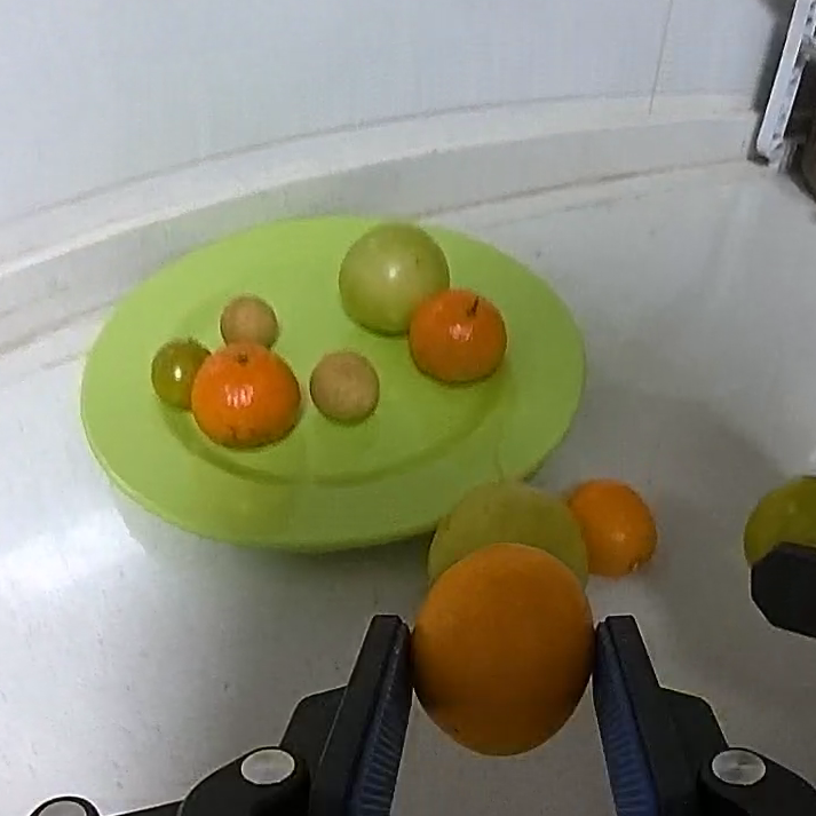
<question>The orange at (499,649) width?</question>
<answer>1.2 in</answer>
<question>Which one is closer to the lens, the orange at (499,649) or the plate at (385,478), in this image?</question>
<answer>the orange</answer>
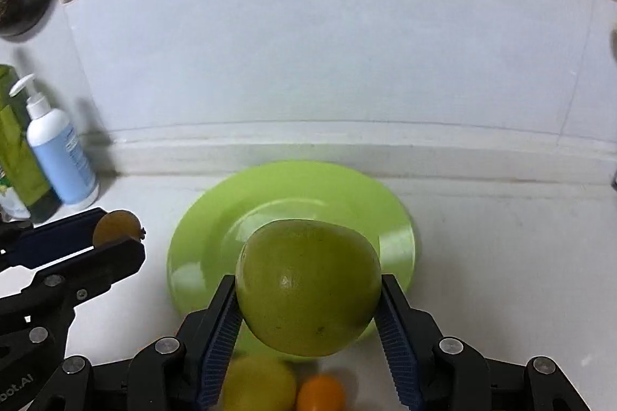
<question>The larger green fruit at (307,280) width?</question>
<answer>1.8 in</answer>
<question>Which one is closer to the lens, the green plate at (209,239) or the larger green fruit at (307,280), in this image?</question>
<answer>the larger green fruit</answer>
